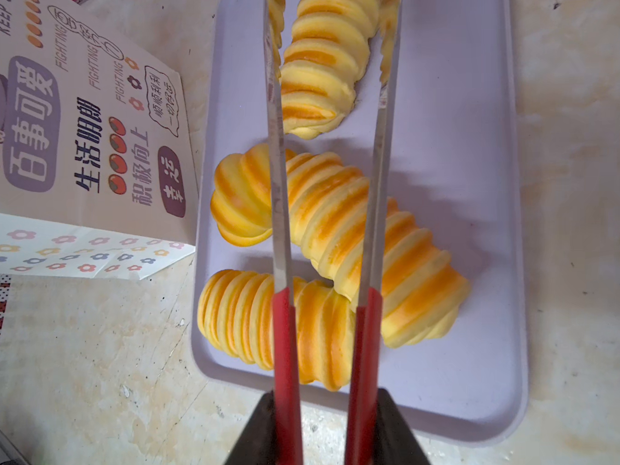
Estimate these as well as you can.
**Question:** Do we move right or left to line up with the lilac tray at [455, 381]?
**Answer:** Right.

**Question:** How far in front of the tool tip does the lilac tray sit along the tool axis, ignoring sideways offset? I need it in inches.
**Answer:** 2.7 in.

